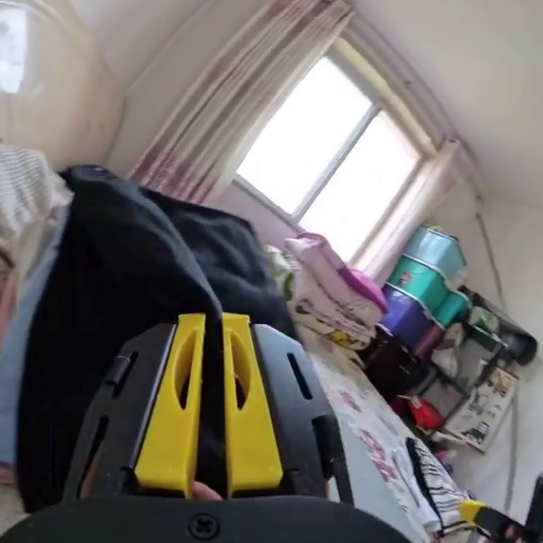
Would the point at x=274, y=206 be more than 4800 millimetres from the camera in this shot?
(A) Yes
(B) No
(B) No
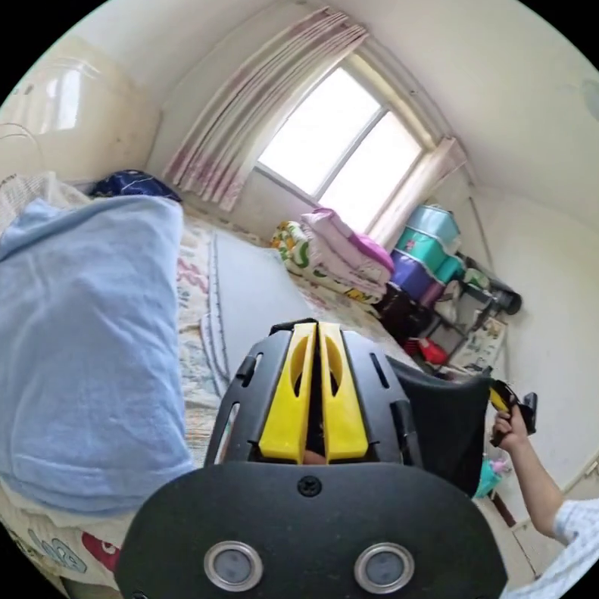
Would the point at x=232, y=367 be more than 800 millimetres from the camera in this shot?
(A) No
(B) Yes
(A) No
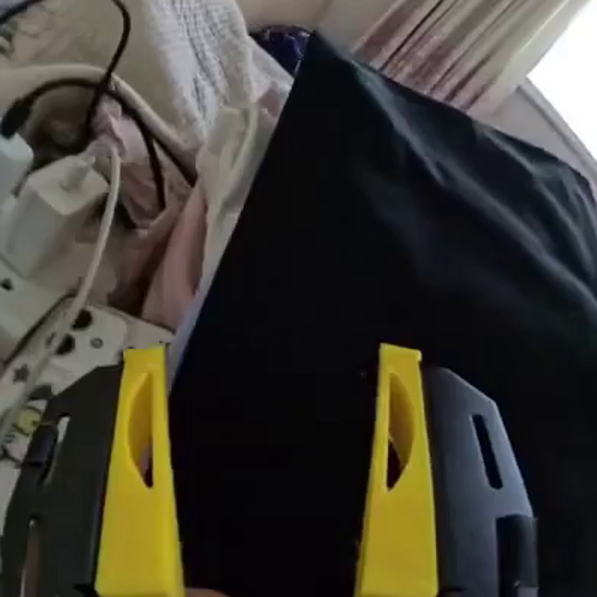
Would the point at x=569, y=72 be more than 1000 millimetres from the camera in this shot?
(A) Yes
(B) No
(A) Yes
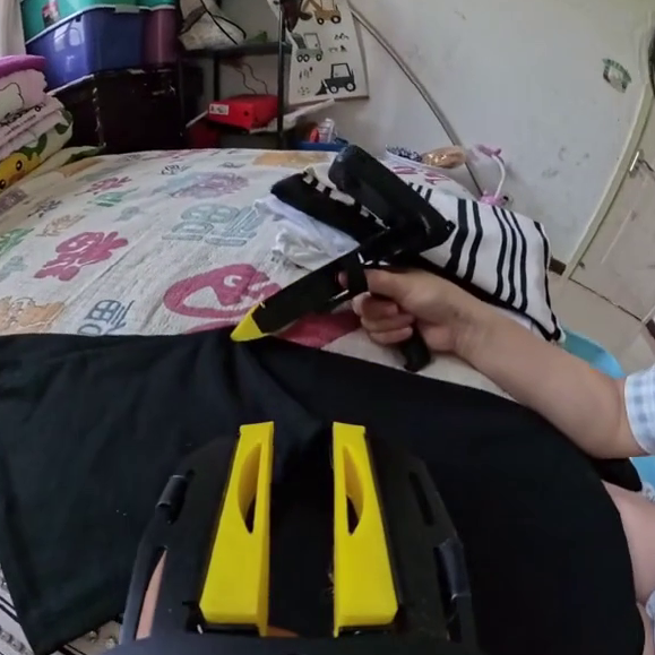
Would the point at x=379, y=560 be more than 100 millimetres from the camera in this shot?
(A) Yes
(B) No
(B) No
